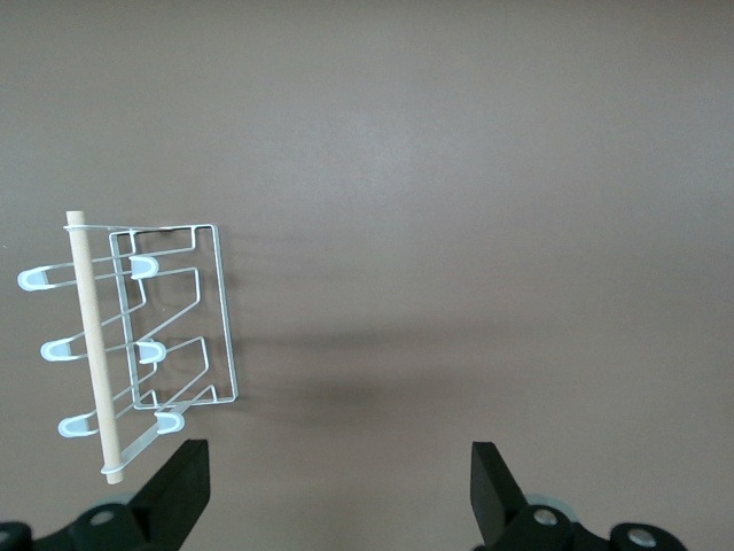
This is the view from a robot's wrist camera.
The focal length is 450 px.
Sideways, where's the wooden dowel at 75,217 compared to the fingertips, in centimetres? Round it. left 24 centimetres
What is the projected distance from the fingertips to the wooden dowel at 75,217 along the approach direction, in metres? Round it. roughly 0.22 metres
